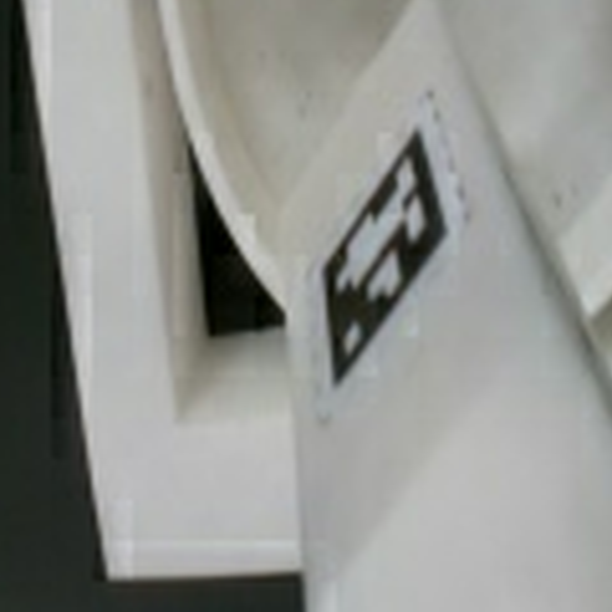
### In three-dimensional space, how far apart are the surface at (x=216, y=410) and the surface at (x=451, y=481) (mm)?
83 mm

### Can you tell how far the surface at (x=548, y=476) is from the camera (mm)?
90 mm

### From the camera's point of view, which is nearer: the surface at (x=79, y=532) or the surface at (x=395, y=451)?
the surface at (x=395, y=451)

### Camera-to-surface at (x=79, y=492) range (mm)?
203 mm

### How far from the camera would you say the surface at (x=451, y=481) is (mm)?
91 mm

### At what distance from the camera does the surface at (x=237, y=609) appear (mm)?
204 mm

### Could you estimate how far the surface at (x=216, y=410) is from the camera (mm)?
166 mm

### How far apart, point to point, are the surface at (x=237, y=609) and the surface at (x=395, y=451) (mm)?
116 mm

